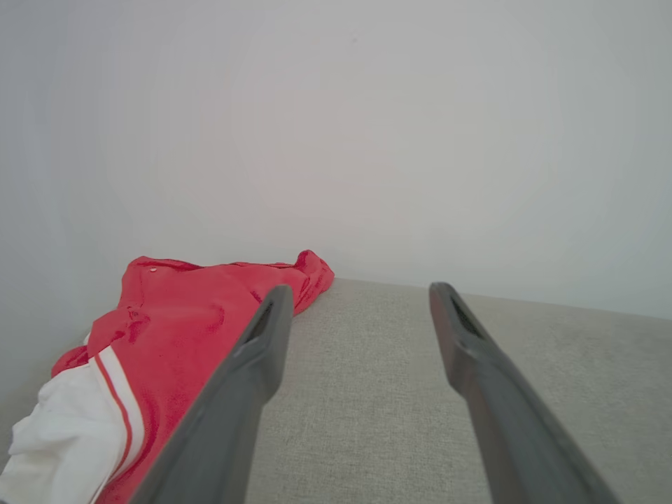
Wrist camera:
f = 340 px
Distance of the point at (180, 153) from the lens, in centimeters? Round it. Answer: 61 centimeters.
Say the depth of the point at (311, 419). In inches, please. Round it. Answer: 11 inches.
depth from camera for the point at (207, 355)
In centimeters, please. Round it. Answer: 29 centimeters.
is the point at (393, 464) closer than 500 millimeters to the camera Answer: Yep.
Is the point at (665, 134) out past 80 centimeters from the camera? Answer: Nope.
